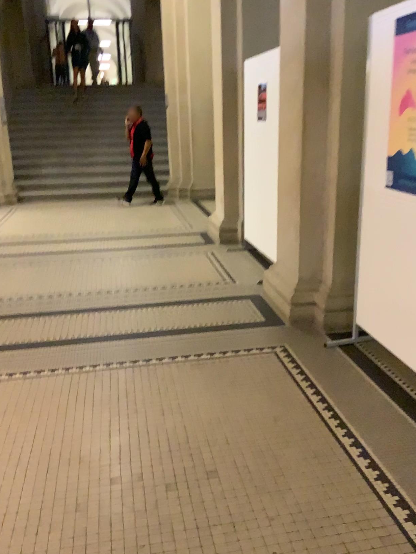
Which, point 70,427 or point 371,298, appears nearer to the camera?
point 70,427

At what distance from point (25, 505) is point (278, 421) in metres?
1.18

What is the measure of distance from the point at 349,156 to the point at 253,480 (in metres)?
2.14

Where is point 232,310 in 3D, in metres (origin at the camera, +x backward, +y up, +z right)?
(-4.09, -0.26, 0.19)

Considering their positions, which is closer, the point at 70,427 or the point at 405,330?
the point at 70,427

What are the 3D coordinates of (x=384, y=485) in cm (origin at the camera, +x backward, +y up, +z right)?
(-214, -83, 70)

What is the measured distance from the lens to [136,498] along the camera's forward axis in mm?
2123

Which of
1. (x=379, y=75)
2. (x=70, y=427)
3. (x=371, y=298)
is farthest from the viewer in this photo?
(x=371, y=298)

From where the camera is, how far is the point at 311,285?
3.77 meters

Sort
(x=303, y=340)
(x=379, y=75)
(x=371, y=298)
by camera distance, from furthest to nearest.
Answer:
(x=303, y=340), (x=371, y=298), (x=379, y=75)

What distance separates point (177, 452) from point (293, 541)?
2.29 ft

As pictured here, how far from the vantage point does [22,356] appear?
3380mm

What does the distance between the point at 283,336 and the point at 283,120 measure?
4.79 ft

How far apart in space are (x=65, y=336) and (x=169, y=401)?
1.17 metres

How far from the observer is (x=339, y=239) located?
359 cm

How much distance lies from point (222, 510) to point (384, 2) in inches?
116

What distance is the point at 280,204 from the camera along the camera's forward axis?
3826mm

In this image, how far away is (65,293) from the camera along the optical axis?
4.59 meters

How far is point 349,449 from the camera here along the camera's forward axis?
7.81ft

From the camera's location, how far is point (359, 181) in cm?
334

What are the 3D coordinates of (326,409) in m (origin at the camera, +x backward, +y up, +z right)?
(-2.71, -0.66, 0.59)

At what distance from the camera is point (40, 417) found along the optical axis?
2.74 metres
